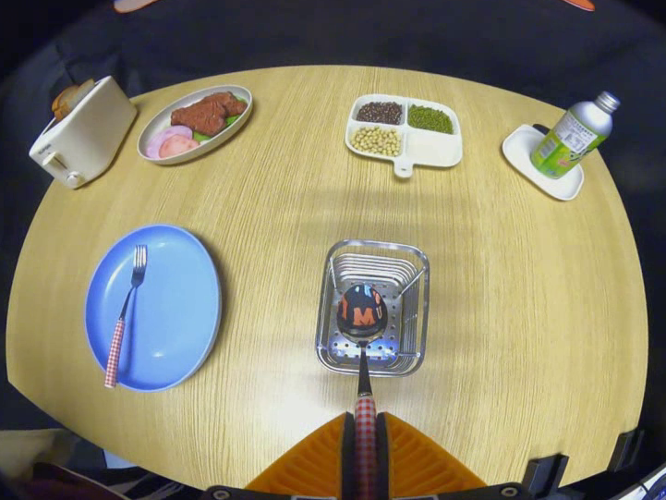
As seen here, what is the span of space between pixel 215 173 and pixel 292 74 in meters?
0.29

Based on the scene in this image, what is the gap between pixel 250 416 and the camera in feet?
0.83

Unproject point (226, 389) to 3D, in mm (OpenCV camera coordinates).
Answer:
(-114, 158, 267)

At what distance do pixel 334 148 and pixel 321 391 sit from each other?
333mm

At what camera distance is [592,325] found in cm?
25.9

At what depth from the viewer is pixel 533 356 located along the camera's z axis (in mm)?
255

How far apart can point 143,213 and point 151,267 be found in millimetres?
106

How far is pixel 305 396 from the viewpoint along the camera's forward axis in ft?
0.85

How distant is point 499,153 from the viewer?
14.58 inches

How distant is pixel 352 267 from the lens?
24.0 cm

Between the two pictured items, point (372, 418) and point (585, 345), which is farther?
point (585, 345)

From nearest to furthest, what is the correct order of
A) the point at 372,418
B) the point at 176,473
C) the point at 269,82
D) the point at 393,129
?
the point at 372,418
the point at 176,473
the point at 393,129
the point at 269,82

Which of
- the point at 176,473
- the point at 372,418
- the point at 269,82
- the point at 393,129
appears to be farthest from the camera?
the point at 269,82

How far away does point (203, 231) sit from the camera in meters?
0.34

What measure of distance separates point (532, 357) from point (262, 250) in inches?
12.81

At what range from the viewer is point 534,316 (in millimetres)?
273

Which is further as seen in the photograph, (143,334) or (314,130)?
(314,130)

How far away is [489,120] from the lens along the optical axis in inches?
15.89

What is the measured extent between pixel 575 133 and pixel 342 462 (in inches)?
16.47

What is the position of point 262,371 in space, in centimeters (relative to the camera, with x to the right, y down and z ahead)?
(-7.3, 13.6, 27.3)

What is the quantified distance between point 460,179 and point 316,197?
0.18m

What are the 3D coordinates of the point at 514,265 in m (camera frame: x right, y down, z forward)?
(0.205, 0.014, 0.299)
